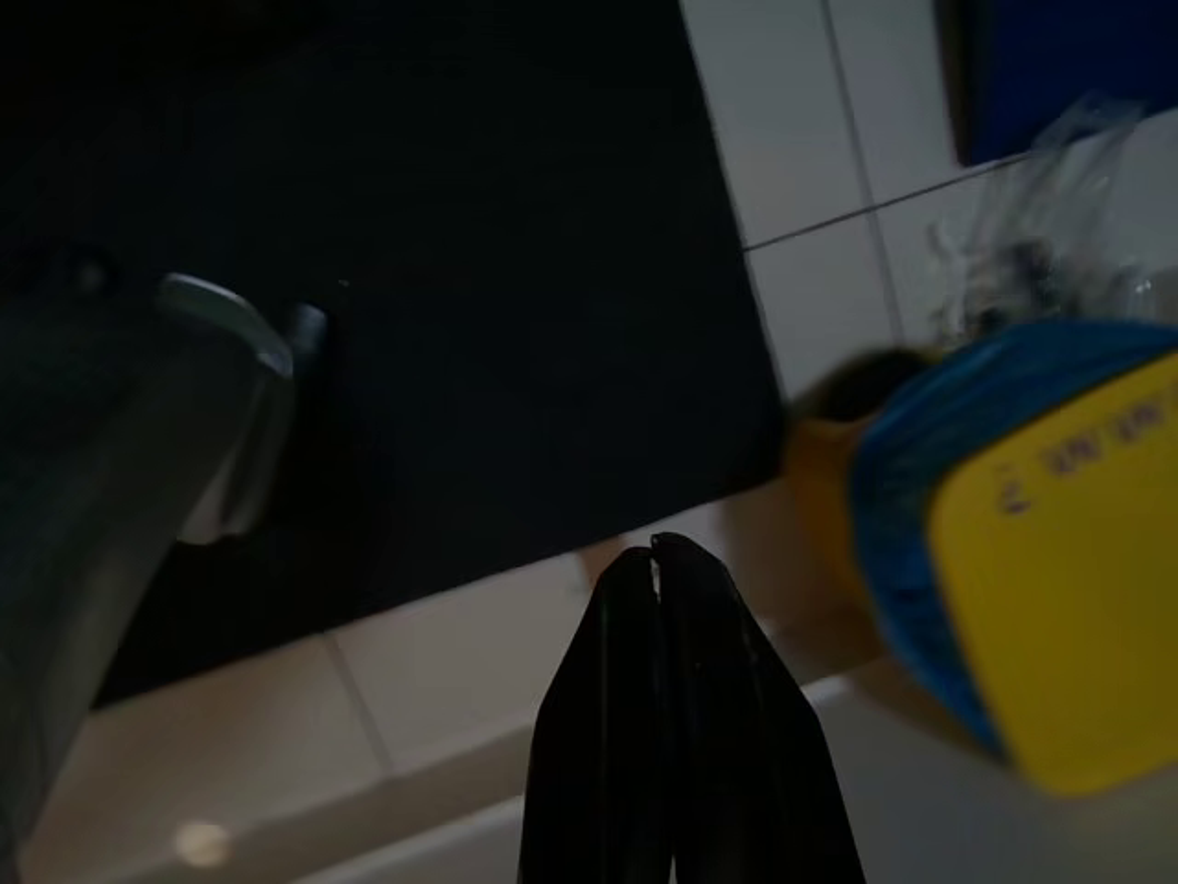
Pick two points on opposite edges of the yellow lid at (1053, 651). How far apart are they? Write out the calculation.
Actual size ≈ 22.6 cm
Opposite edges: (1053, 413), (1053, 790)
Apparent size = 790 - 413 = 377 px
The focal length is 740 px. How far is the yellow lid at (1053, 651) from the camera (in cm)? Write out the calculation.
Distance = focal length * actual size / apparent size = 740 * 22.6 / 377 = 44.4 cm
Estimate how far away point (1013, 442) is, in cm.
42.0
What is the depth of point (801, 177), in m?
0.661
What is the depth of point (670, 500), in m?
0.680
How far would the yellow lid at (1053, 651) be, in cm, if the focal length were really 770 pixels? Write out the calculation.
Distance = focal length * actual size / apparent size = 770 * 22.6 / 377 = 46.2 cm
